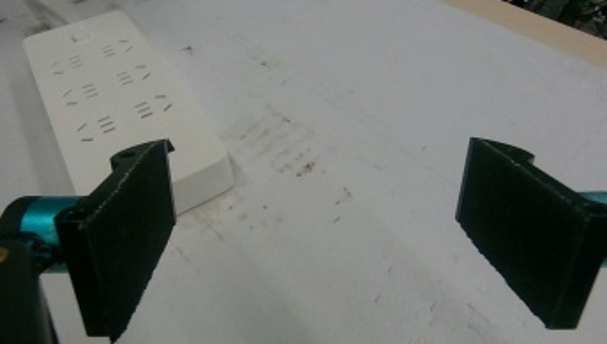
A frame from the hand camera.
From the lens, the strip near (119,96) is about 25.9 cm away.
In camera coordinates, point (143,0) has a depth of 41.1 cm.
In camera coordinates, point (242,299) has a depth of 19.9 cm.
From the viewpoint of this photo, point (221,320) is 19.1 cm away.
Point (90,140) is at a depth of 23.1 cm.
